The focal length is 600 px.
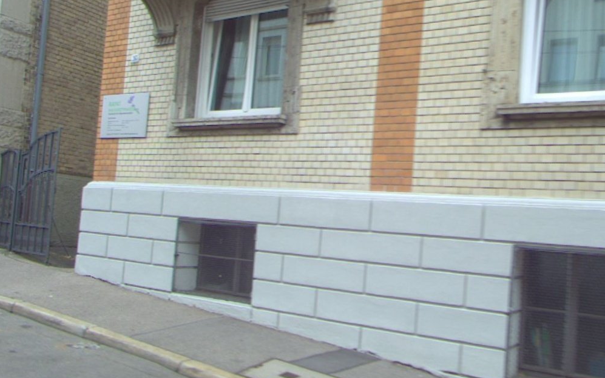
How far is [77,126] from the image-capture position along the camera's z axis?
12.3 metres

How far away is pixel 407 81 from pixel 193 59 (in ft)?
10.9

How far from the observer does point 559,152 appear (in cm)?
519

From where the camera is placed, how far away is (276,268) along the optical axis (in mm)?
6842

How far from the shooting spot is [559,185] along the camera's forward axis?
5154mm

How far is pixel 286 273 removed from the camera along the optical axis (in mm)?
6752

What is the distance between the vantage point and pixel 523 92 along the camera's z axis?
561 cm

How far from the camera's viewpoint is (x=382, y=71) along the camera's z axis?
6.34 meters

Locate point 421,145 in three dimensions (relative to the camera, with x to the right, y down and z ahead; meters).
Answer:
(1.21, -0.42, 5.98)

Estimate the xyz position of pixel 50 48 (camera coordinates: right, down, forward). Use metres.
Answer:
(-4.66, -2.52, 11.79)

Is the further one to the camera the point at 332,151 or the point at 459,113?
the point at 332,151

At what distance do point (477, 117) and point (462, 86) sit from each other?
34cm

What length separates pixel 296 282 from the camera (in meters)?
6.65

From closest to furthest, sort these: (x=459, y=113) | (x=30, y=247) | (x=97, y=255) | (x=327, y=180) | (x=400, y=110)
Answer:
(x=459, y=113) < (x=400, y=110) < (x=327, y=180) < (x=97, y=255) < (x=30, y=247)

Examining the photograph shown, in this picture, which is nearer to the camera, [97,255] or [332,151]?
[332,151]

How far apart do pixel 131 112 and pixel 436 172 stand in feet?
15.6

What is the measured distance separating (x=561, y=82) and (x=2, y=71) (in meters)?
9.46

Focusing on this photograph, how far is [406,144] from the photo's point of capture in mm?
6080

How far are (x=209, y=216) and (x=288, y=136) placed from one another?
1.45m

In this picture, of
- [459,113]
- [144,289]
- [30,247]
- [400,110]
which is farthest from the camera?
[30,247]

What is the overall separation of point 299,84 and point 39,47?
266 inches

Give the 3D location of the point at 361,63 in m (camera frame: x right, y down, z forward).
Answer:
(0.65, -1.32, 6.54)

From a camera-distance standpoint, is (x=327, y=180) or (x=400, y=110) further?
(x=327, y=180)
